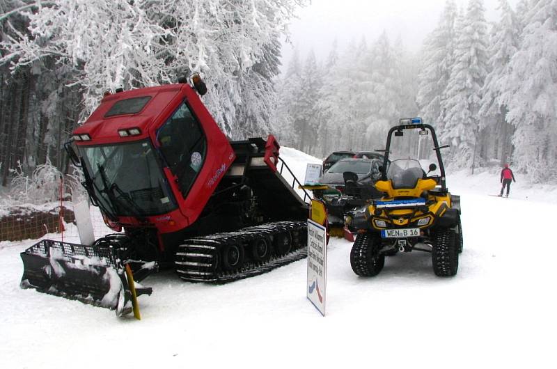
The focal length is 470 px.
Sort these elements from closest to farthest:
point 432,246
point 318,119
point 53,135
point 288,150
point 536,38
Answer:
1. point 432,246
2. point 53,135
3. point 536,38
4. point 288,150
5. point 318,119

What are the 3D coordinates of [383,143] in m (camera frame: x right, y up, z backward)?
(12.64, 4.91, -56.56)

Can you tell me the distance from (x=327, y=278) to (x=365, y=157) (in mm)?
12173

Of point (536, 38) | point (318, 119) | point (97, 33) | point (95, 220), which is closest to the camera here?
point (97, 33)

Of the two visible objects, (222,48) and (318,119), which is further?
(318,119)

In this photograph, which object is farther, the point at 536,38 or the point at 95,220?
the point at 536,38

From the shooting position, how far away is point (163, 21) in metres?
12.3

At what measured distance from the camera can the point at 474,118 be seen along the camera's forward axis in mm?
41469

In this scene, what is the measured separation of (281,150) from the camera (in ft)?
125

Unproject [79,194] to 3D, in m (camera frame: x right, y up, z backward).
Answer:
(-6.12, -0.31, -14.43)

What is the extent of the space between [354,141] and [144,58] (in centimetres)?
5287

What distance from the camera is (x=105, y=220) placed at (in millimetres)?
7918

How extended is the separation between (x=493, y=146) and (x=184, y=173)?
50.1 m

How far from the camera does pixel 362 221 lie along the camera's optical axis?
698 centimetres

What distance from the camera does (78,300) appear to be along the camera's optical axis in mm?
6219

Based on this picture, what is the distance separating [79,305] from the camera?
6090 mm

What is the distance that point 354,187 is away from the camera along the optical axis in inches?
420

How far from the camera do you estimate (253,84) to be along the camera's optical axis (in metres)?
23.5

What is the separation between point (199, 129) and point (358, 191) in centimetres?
458

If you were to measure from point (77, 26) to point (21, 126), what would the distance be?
405 inches

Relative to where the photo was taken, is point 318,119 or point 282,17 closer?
point 282,17

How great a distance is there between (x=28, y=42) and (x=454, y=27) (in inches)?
1724

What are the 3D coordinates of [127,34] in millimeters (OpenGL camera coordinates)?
(-3303, 3287, -10273)
